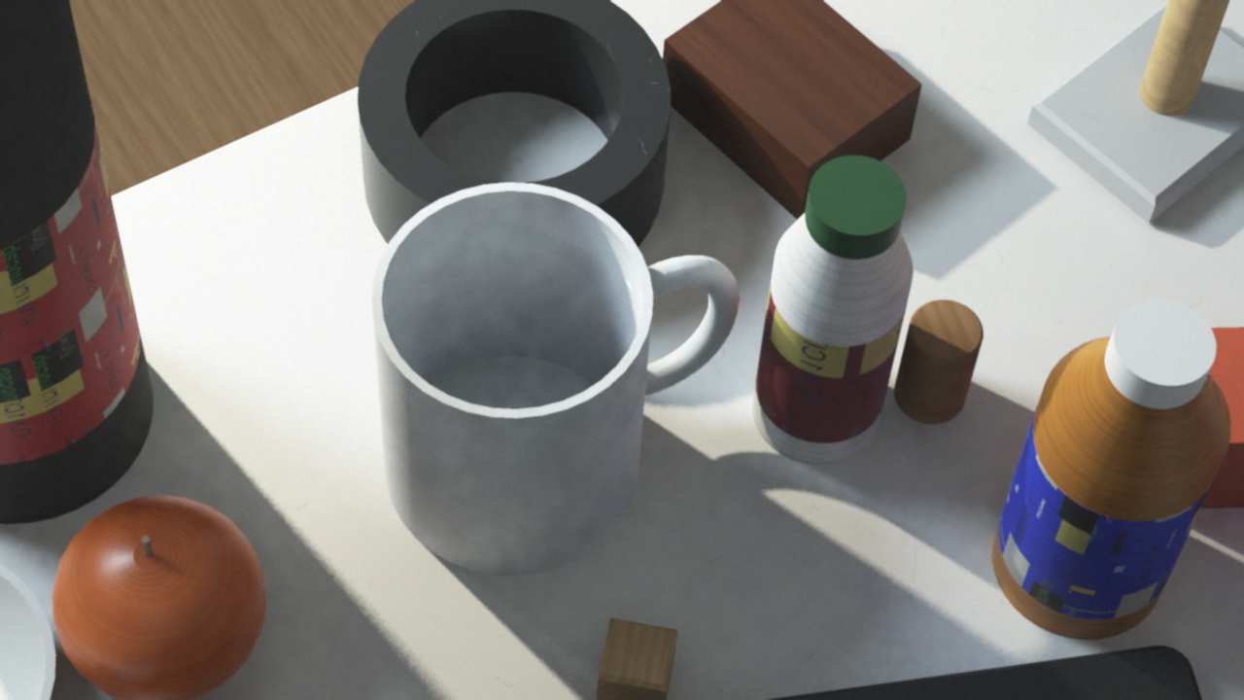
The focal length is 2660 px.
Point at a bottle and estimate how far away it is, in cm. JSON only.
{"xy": [834, 315], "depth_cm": 83.3}
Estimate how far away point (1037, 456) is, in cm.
82.0
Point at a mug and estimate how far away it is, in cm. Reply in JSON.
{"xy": [519, 340], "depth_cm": 91.5}
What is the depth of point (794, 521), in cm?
89.8
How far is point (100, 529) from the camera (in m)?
0.823
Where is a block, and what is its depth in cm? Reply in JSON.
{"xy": [787, 90], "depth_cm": 95.3}
